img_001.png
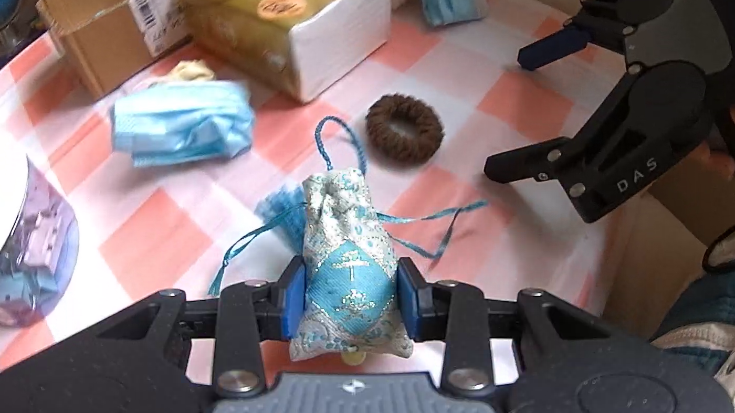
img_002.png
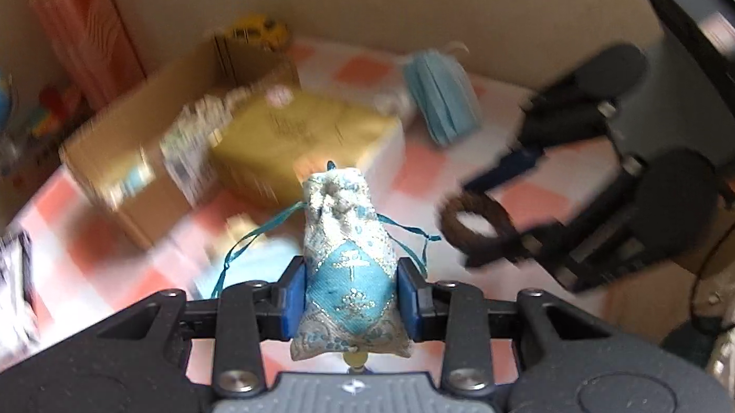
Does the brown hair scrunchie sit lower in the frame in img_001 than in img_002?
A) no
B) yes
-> A)
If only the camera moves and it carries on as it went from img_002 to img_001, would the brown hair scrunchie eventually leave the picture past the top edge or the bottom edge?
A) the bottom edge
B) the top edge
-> B)
